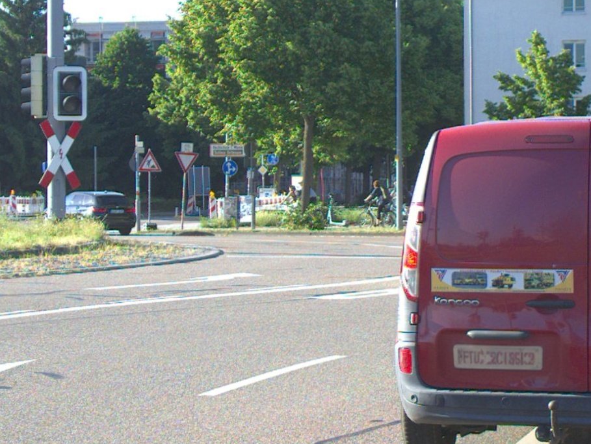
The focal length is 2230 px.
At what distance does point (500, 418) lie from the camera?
34.0 ft

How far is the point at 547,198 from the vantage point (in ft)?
34.1

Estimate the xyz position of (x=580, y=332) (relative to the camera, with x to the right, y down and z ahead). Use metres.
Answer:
(1.31, 0.51, 10.36)

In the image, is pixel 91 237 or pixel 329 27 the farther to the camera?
pixel 329 27

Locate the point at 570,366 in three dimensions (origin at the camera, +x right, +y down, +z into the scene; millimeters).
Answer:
(1268, 660, 10349)

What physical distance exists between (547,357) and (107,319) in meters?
10.8

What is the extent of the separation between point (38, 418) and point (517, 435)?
3.82 metres

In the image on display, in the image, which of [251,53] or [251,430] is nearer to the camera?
[251,430]

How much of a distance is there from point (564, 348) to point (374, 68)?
5968 cm

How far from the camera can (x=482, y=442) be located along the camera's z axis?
426 inches

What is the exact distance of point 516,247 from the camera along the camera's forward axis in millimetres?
10414

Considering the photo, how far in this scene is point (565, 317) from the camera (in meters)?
10.3

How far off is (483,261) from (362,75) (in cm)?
5980

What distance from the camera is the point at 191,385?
49.9 ft

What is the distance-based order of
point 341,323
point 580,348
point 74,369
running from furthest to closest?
point 341,323
point 74,369
point 580,348

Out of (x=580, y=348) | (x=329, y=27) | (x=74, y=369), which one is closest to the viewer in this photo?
(x=580, y=348)

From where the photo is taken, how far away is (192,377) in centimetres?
1573

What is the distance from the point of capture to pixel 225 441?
485 inches

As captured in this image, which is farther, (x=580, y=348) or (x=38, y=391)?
(x=38, y=391)

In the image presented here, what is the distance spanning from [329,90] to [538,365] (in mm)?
60541

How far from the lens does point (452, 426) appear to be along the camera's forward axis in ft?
34.3

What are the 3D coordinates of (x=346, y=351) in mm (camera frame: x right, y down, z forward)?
(403, 1022, 17723)

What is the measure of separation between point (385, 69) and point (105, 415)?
58650mm
